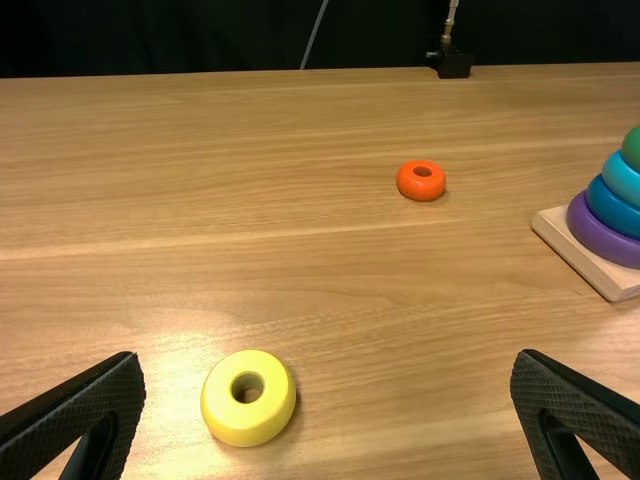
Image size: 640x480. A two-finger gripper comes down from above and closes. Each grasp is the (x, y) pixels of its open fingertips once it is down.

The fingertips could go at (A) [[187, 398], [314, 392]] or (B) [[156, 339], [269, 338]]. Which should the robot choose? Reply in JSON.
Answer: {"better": "A", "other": "misses"}

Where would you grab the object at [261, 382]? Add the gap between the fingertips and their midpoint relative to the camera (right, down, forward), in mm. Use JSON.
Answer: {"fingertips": [[182, 427], [313, 383]], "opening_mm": 70, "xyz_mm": [-38, 88, 205]}

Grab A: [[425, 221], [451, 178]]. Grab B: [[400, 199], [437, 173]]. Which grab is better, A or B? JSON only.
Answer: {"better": "B", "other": "slips"}

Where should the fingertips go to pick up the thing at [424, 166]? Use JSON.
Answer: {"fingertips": [[384, 179], [455, 193]]}

